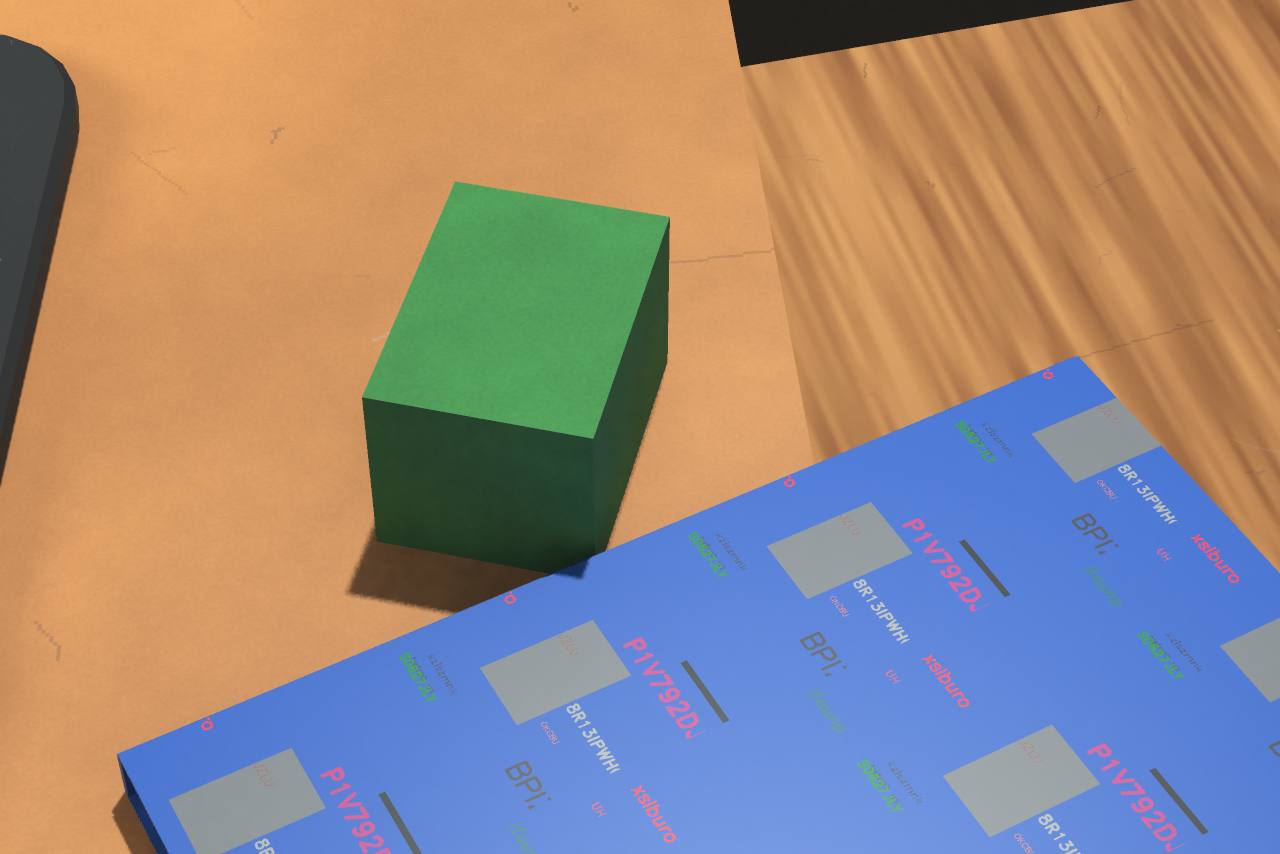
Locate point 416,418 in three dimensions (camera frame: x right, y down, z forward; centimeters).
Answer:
(-3.9, -0.1, 47.2)

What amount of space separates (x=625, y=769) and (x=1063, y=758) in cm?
7.3

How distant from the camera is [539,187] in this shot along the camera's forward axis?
566 millimetres

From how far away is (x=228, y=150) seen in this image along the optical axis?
0.574 meters

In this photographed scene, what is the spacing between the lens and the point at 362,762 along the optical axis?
45.1 centimetres

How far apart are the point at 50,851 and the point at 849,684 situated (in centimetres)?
13.8

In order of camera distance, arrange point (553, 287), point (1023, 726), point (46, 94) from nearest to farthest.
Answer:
1. point (1023, 726)
2. point (553, 287)
3. point (46, 94)

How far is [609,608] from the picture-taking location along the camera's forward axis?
473 millimetres

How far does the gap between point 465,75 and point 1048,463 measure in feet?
0.556

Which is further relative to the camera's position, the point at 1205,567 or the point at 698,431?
the point at 698,431

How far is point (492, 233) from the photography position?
19.68 inches

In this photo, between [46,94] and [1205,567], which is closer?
[1205,567]

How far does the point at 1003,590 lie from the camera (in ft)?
1.563

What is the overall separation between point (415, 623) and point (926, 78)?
0.608 feet

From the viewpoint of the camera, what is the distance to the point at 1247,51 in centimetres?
59.8

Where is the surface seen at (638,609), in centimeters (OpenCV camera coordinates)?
(0.0, 3.2, 47.3)

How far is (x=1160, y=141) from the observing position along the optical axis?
0.578m
